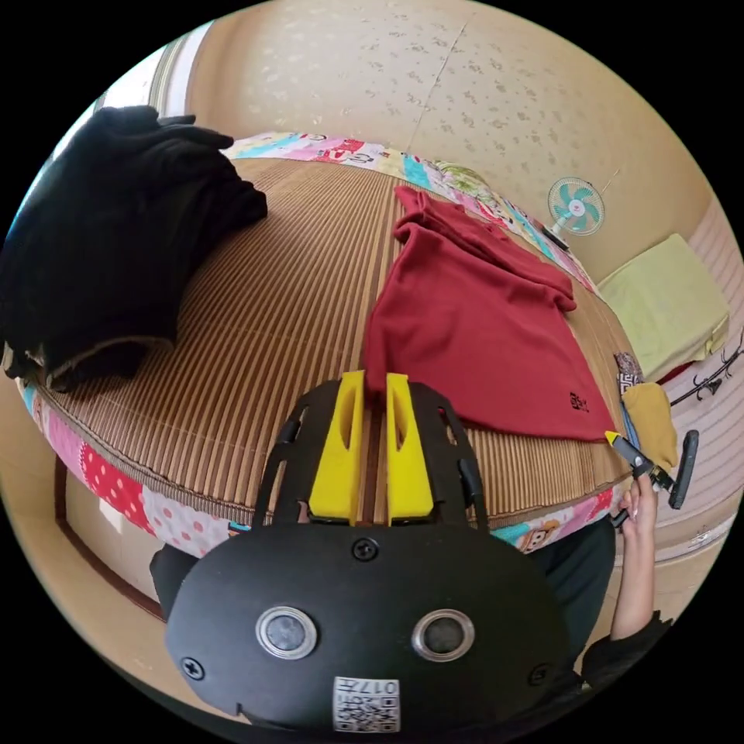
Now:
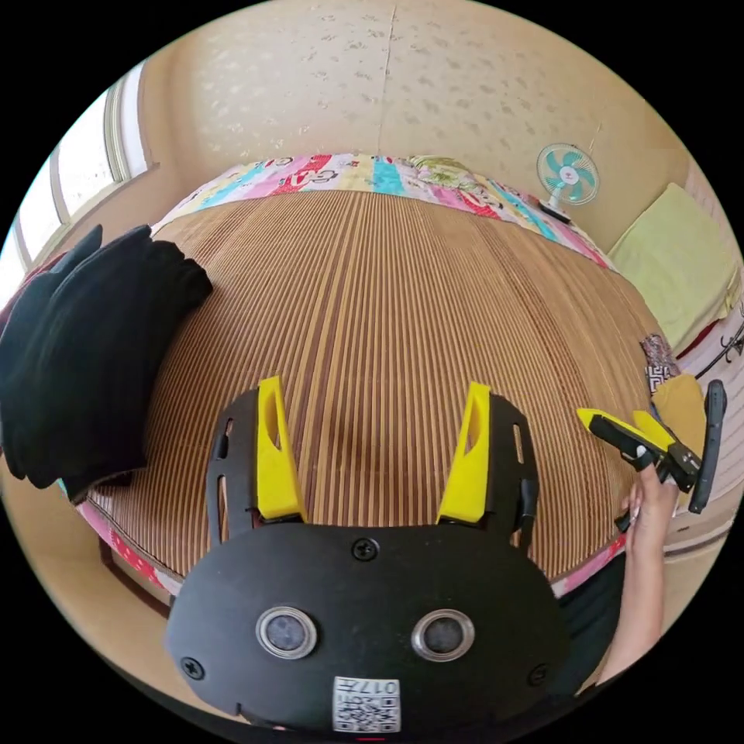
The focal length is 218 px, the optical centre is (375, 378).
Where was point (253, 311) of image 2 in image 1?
[316, 237]
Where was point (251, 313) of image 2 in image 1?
[315, 238]
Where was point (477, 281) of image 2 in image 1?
hidden
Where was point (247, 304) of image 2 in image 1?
[309, 232]
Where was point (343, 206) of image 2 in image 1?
[384, 186]
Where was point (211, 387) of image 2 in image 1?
[274, 283]
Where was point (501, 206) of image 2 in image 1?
[511, 221]
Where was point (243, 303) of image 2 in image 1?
[305, 230]
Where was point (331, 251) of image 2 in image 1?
[380, 215]
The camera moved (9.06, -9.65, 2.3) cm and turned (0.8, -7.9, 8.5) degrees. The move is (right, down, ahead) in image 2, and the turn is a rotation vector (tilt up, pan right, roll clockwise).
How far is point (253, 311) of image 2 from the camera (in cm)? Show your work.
Match in image 1: (316, 237)
Lens distortion: too large to triangulate
Estimated depth: about 26.3 cm
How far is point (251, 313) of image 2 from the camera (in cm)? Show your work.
Match in image 1: (315, 238)
Lens distortion: too large to triangulate
Estimated depth: about 26.1 cm
